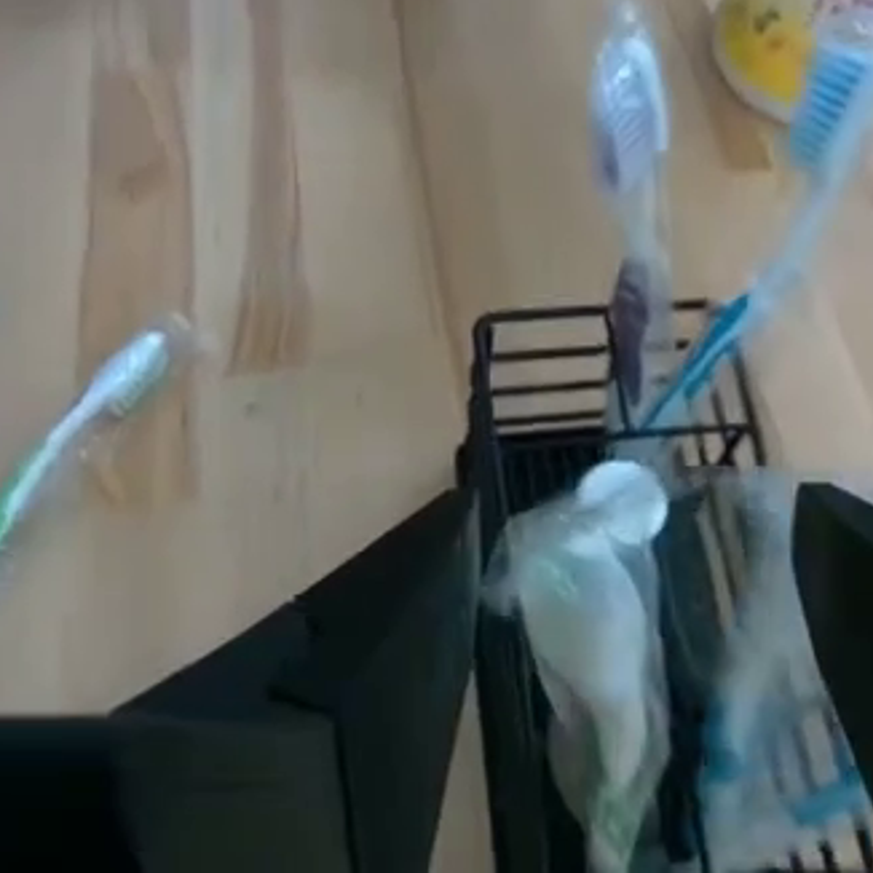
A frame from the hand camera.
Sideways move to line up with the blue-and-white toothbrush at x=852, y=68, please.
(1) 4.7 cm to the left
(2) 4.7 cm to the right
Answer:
(2)
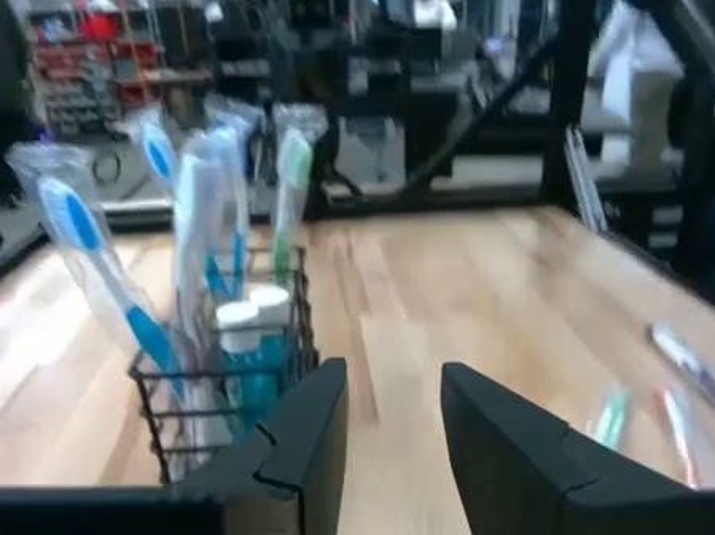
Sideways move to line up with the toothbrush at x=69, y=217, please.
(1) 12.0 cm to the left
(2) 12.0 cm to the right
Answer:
(1)
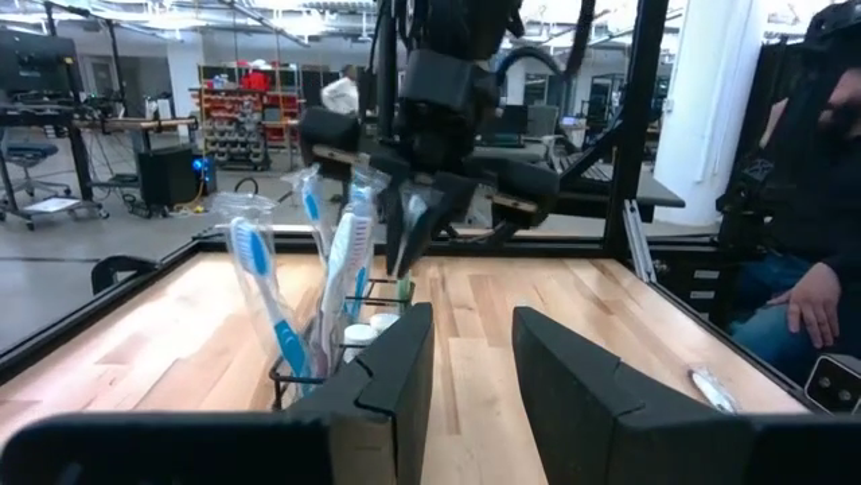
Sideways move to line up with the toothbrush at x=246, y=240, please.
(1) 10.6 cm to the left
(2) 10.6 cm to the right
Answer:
(1)
